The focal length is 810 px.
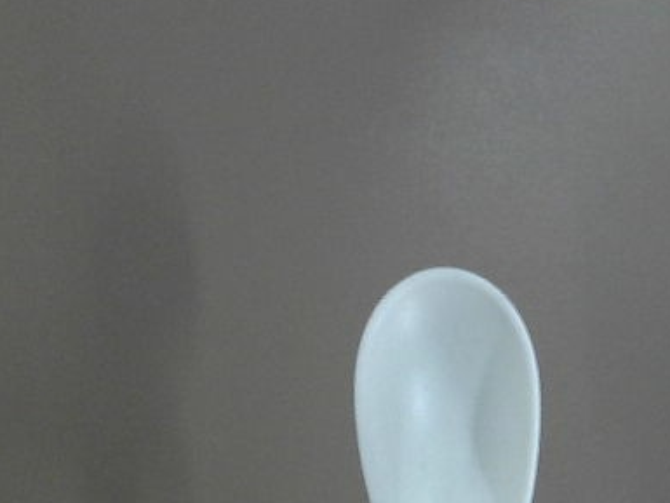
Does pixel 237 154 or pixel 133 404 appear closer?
pixel 133 404

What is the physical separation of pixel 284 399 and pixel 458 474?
11.5 centimetres

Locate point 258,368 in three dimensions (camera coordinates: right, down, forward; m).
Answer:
(-0.025, 0.039, 0.268)

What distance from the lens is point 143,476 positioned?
25.4cm

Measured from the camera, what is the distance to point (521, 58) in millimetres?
317

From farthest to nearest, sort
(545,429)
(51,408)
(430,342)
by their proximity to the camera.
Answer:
(545,429), (51,408), (430,342)

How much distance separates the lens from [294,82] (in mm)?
299

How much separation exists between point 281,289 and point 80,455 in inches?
3.21

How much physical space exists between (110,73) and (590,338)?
19.3 centimetres

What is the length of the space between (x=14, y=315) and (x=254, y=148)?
96 millimetres

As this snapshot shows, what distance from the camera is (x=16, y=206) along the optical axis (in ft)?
0.891

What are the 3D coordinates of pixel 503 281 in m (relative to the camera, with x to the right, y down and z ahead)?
(0.061, 0.011, 0.290)

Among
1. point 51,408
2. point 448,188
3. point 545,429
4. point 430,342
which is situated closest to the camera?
point 430,342

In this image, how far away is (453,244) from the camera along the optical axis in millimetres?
291

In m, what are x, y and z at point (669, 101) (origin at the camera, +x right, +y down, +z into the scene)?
(0.135, -0.061, 0.322)

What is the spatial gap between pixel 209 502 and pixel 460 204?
135mm

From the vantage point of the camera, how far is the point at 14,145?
10.91 inches

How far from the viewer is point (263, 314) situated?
27.4 cm

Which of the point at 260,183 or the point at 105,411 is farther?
the point at 260,183

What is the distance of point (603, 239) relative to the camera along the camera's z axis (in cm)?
30.1

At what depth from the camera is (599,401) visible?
28.2cm

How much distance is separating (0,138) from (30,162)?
0.012 meters
